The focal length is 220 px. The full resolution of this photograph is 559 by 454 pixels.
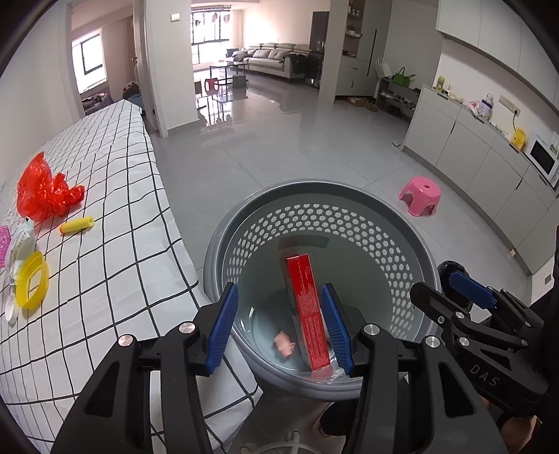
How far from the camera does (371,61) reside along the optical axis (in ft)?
8.142

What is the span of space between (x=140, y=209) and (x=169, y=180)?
1413 millimetres

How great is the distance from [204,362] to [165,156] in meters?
1.966

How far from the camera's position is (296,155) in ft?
5.473

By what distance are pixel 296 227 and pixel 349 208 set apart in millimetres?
86

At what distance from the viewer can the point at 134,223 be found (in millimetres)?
192

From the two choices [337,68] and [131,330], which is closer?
[131,330]

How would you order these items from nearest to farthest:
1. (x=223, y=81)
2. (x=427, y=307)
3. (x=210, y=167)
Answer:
(x=427, y=307) → (x=210, y=167) → (x=223, y=81)

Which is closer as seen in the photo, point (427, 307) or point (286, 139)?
point (427, 307)

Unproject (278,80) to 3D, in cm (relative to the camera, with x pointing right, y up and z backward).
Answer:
(-2.1, 323.3, -368.7)

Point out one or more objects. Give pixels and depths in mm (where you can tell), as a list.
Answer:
- pink stool (419, 196): 1260 mm
- yellow ring (31, 285)
- checked cloth (105, 210): 202 mm
- red plastic bag (42, 192)
- pink pig toy (285, 344): 363 mm
- grey perforated basket (314, 196): 296 mm

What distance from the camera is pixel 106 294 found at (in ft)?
0.457

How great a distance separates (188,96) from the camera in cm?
171.4

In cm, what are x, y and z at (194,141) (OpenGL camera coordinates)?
(-80.0, 86.3, -177.3)

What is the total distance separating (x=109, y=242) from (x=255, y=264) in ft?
0.676

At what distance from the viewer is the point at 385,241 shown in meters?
0.288

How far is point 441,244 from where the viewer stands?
118.5 cm

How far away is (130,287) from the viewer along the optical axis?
5.83 inches
